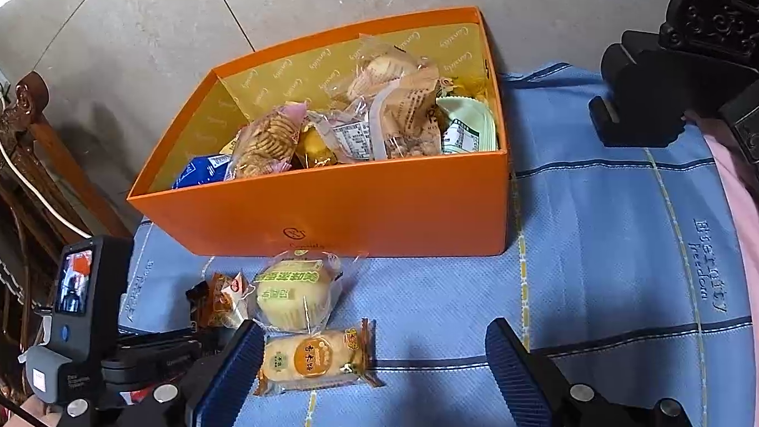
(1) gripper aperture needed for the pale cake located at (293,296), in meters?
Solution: 0.066m
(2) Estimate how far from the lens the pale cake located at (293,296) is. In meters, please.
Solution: 0.236m
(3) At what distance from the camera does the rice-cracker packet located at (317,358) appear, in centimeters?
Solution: 23.4cm
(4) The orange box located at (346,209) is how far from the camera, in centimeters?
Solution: 22.7cm
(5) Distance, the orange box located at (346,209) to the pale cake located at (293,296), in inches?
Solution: 2.9in
